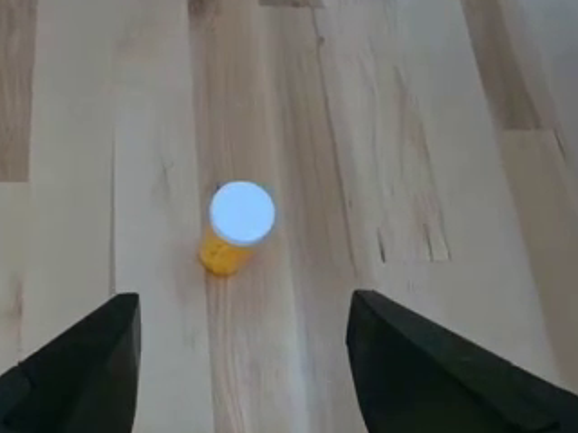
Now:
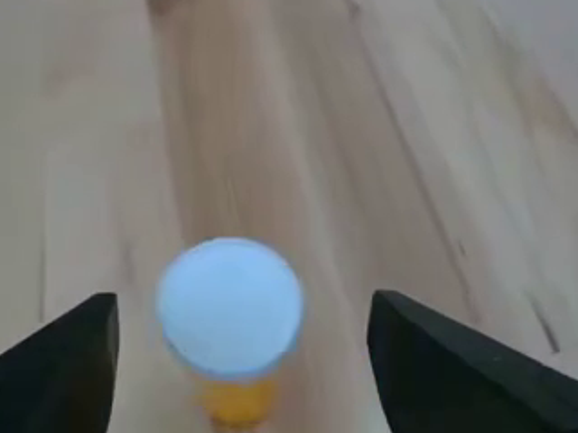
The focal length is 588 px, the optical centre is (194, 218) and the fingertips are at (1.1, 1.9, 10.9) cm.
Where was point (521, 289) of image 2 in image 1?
[375, 228]
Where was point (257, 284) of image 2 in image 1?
[258, 206]
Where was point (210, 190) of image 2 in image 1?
[217, 144]
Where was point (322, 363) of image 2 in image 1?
[270, 249]
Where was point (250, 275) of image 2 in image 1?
[255, 201]
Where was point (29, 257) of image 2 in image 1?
[106, 163]
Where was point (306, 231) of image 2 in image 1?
[269, 177]
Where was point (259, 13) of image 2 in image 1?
[260, 31]
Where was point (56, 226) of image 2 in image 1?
[123, 146]
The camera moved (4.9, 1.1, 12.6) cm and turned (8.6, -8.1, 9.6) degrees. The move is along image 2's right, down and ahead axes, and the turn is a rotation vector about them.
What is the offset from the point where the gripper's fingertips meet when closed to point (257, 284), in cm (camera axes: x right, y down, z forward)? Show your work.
In image 1: (258, 206)
Lens distortion: small
Corrected for the turn = (258, 206) rotated by (-8.6, 8.1, -9.6) degrees = (349, 277)
Parallax in x = 349 − 257 = 92 px
Pixels from centre = 349 − 194 = 155 px
Depth = (focal length × move right − pixels from centre × move ahead) ÷ parallax = (588 × 4.9 − 155 × 12.6) ÷ 92 = (2881.2 − 1953) ÷ 92 = 928.2 ÷ 92 = 10.1 cm
Right of the camera = (x − centre x) × depth ÷ focal length = (257 − 194) × 10.1 ÷ 588 = 1.1 cm
Down from the camera = (y − centre y) × depth ÷ focal length = (284 − 218) × 10.1 ÷ 588 = 1.1 cm
From the fingertips = (right, down, depth) − fingertips = (1.1, 1.1, 10.1) − (1.1, 1.9, 10.9) = (0.0, -0.8, -0.8) cm
Between the fingers? yes
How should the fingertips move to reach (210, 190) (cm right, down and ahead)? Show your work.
In image 1: (217, 144)
Lens distortion: small
Corrected for the turn = (217, 144) rotated by (-8.6, 8.1, -9.6) degrees = (295, 222)
Parallax in x = 295 − 210 = 85 px
Pixels from centre = 295 − 194 = 101 px
Depth = (focal length × move right − pixels from centre × move ahead) ÷ parallax = (588 × 4.9 − 101 × 12.6) ÷ 85 = (2881.2 − 1272.6) ÷ 85 = 1608.6 ÷ 85 = 18.9 cm
Right of the camera = (x − centre x) × depth ÷ focal length = (210 − 194) × 18.9 ÷ 588 = 0.5 cm
Down from the camera = (y − centre y) × depth ÷ focal length = (190 − 218) × 18.9 ÷ 588 = -0.9 cm
From the fingertips = (right, down, depth) − fingertips = (0.5, -0.9, 18.9) − (1.1, 1.9, 10.9) = (-0.6, -2.8, 8.0) cm
Between the fingers? no
